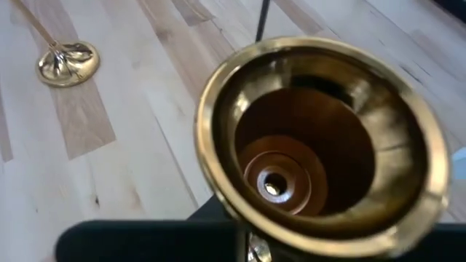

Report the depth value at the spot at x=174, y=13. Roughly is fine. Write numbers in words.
thirty-two centimetres
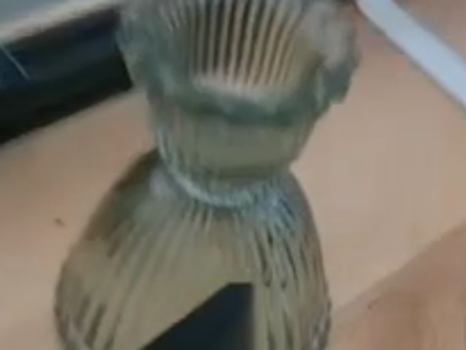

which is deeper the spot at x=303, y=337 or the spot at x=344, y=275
the spot at x=344, y=275
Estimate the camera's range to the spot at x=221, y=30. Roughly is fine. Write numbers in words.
fourteen centimetres
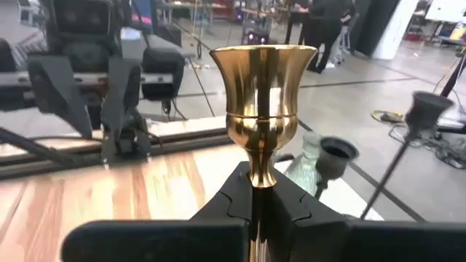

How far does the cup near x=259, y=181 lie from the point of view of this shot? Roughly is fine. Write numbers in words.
eight centimetres
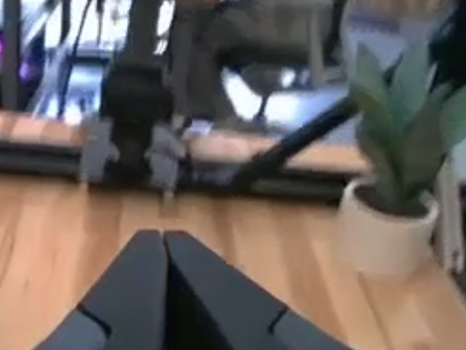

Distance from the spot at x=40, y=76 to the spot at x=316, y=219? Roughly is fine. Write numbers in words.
two hundred eighteen centimetres
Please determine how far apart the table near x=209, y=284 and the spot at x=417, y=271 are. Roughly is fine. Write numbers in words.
seventy centimetres
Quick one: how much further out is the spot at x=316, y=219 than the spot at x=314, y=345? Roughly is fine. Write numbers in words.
seventy-five centimetres
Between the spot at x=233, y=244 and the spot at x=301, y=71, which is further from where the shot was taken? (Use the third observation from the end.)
the spot at x=233, y=244
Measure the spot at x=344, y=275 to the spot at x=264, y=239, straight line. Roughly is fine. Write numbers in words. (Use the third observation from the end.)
six centimetres
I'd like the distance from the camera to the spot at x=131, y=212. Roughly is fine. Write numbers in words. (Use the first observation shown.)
twenty-one centimetres
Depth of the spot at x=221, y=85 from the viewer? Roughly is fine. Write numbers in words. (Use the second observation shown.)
fifteen centimetres
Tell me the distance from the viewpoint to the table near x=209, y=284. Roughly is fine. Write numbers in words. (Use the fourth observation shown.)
eight centimetres
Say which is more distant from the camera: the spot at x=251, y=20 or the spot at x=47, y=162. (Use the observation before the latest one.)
the spot at x=251, y=20
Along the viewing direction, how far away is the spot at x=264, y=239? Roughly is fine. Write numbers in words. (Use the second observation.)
sixteen centimetres
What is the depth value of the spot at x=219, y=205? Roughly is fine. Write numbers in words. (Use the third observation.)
seven centimetres
